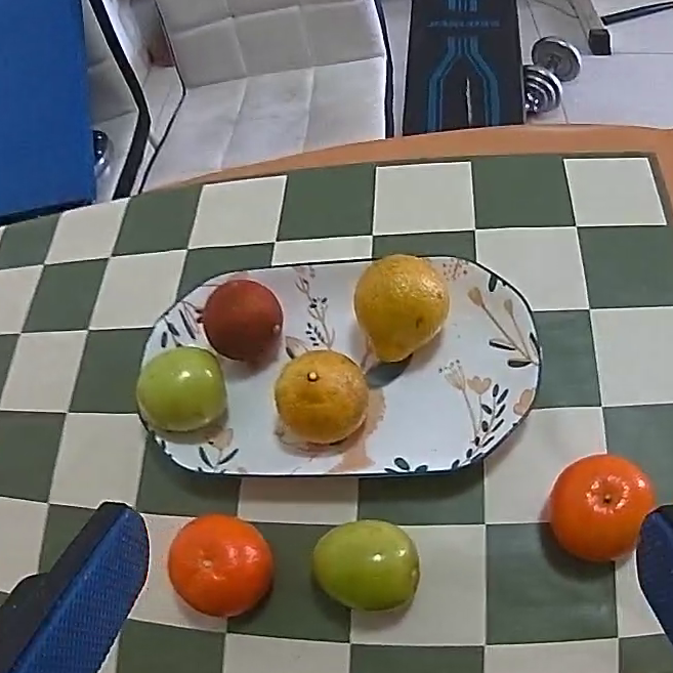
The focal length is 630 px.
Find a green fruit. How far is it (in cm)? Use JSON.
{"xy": [363, 564], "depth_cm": 33.1}
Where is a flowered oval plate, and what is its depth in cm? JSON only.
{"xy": [448, 407], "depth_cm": 41.0}
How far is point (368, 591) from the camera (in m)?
0.33
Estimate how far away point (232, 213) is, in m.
0.54
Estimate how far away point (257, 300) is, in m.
0.41
